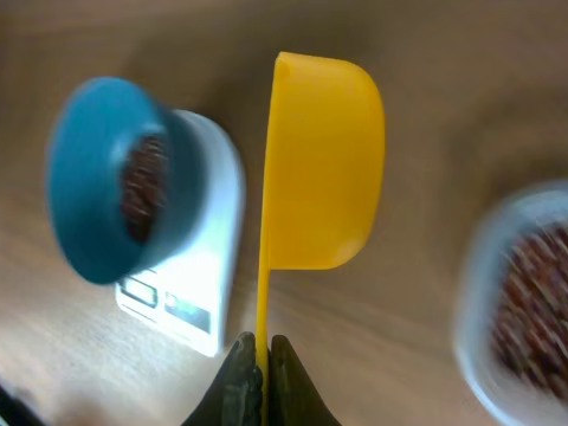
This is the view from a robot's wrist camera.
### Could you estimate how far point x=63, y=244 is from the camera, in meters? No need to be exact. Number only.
0.34

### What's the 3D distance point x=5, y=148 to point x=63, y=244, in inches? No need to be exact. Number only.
16

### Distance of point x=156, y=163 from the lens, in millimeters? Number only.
353

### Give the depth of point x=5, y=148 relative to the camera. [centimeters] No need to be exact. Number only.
63

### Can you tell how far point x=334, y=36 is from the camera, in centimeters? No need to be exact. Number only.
31

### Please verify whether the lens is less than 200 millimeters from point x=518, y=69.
No.

